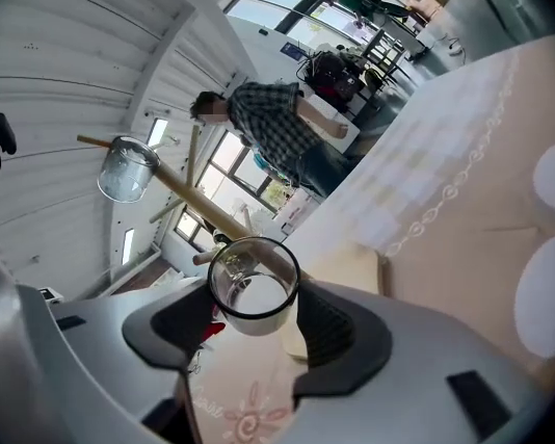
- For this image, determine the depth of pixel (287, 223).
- About 344.9 cm.
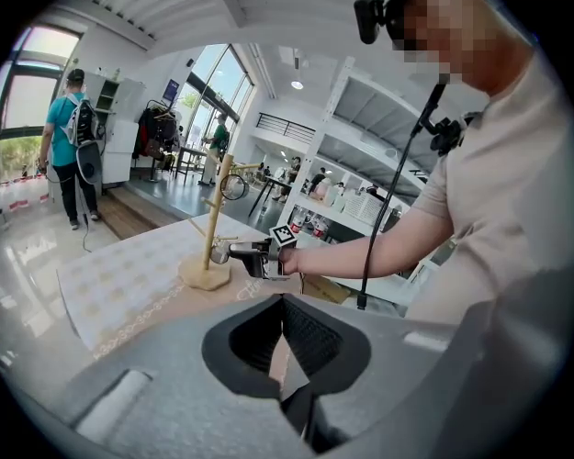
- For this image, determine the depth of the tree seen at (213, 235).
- About 34.4 cm.
